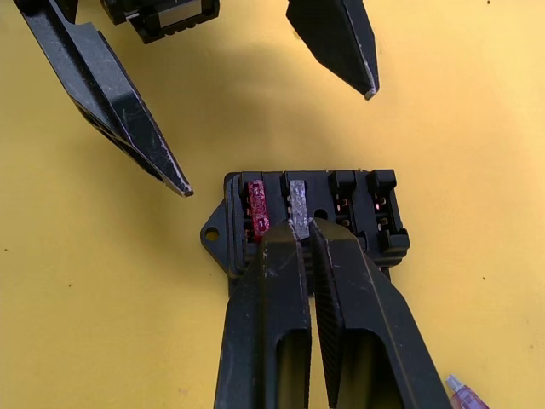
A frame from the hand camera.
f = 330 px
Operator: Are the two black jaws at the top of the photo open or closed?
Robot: The jaws at the top are open, with a wide gap between their tips.
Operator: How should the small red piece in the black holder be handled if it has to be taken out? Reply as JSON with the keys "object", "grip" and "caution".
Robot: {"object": "small red piece in the black holder", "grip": "pinch it gently by its sides and pull it straight out", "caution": "avoid twisting it or knocking the grey piece beside it"}
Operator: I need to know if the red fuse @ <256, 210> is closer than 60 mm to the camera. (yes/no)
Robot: no
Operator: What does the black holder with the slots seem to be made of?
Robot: Hard plastic
